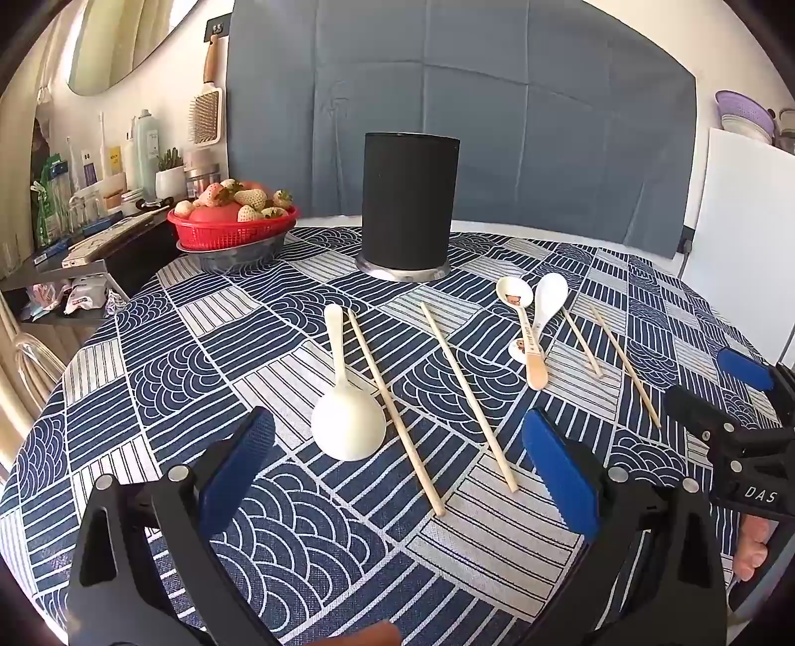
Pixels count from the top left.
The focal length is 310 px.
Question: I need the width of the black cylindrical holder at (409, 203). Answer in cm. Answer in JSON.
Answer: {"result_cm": 10.1}

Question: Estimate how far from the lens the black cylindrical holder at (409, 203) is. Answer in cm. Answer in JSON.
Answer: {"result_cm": 29.5}

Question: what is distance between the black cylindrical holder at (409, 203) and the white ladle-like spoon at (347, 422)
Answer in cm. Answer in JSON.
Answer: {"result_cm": 22.8}

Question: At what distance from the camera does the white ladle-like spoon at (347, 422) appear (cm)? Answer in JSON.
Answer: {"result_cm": 15.2}

